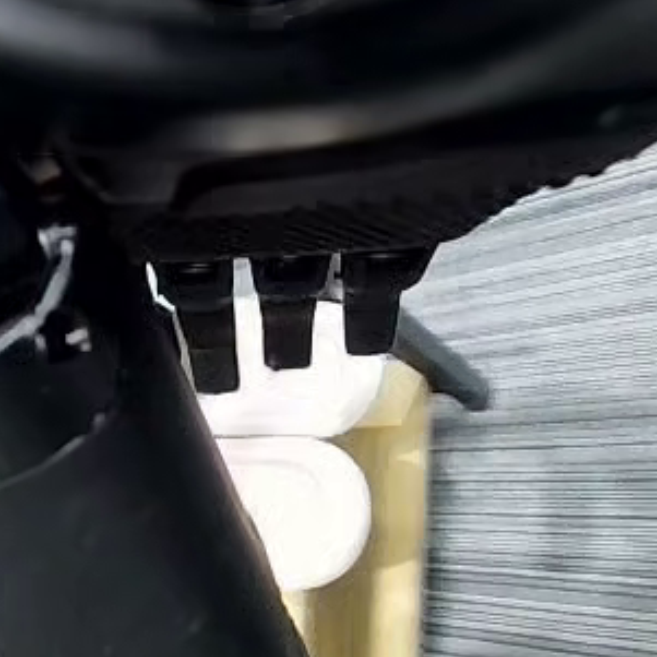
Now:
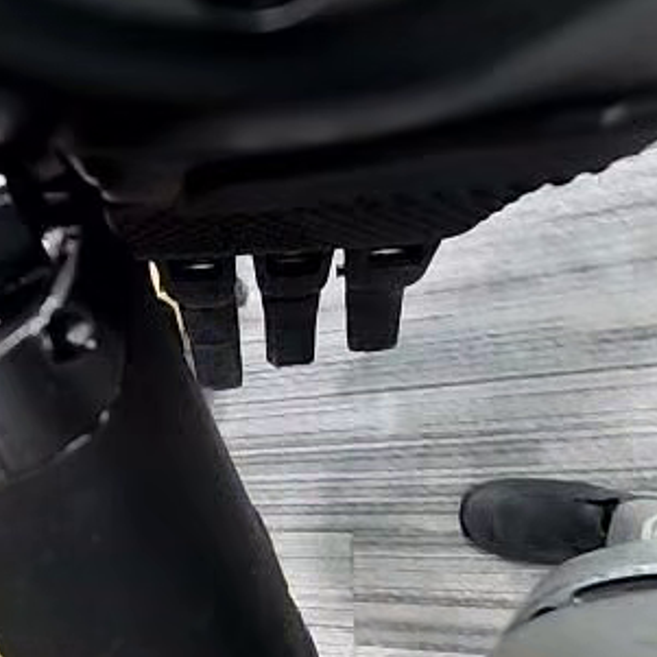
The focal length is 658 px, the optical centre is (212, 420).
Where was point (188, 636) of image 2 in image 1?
on the gripper
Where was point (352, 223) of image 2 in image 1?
on the gripper
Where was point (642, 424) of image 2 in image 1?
out of view
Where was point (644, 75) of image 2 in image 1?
on the gripper
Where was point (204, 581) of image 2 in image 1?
on the gripper
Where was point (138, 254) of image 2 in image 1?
on the gripper
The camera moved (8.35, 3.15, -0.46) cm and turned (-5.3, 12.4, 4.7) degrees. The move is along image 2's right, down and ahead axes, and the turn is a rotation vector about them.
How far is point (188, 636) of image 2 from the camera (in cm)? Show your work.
Match in image 1: it moves with the camera, so can't triangulate
Estimated depth ≈ 7.8 cm
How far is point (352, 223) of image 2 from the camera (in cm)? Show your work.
Match in image 1: it moves with the camera, so can't triangulate
Estimated depth ≈ 7.4 cm
